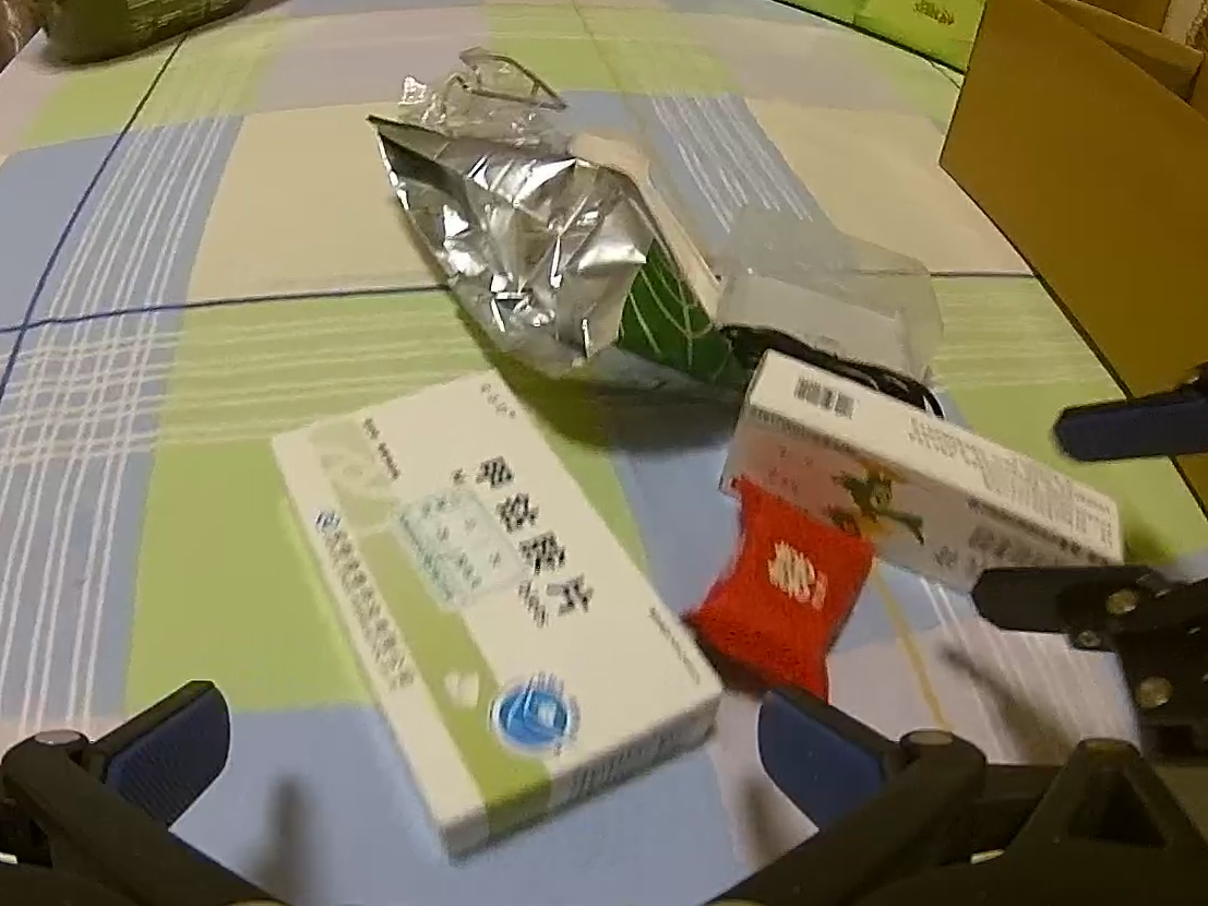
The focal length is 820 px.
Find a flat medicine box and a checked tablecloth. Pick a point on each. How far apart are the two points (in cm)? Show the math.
Flat medicine box: pixel (491, 595), depth ≈ 19.5 cm
Checked tablecloth: pixel (98, 409), depth ≈ 26.1 cm
Offset in the image plane ≈ 14.9 cm
Depth offset = 26.1 - 19.5 = 6.6 cm
Straight-line distance = sqrt(offset in the image plane^2 + depth offset^2) = sqrt(14.9^2 + 6.6^2) = 16.3 cm
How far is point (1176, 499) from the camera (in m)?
0.257
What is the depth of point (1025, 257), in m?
0.352
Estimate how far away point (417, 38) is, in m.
0.469
